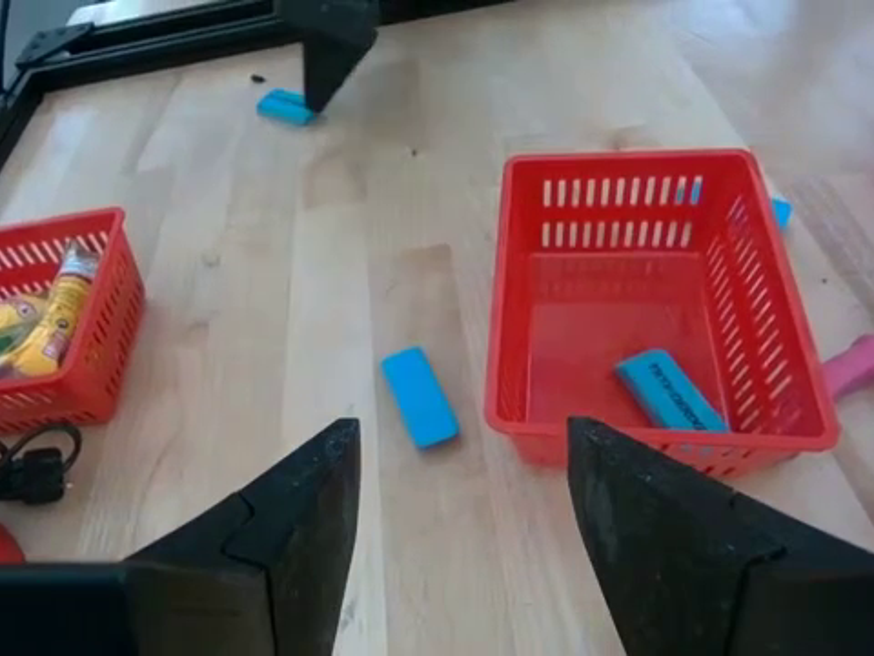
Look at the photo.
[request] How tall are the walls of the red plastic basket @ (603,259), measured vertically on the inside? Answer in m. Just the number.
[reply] 0.057
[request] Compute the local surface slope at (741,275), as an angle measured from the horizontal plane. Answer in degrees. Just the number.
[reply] 82
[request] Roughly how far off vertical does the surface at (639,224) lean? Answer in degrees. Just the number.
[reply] 8
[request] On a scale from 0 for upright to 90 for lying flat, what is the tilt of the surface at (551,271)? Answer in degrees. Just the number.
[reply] 87
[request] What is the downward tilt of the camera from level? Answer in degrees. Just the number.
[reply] 52
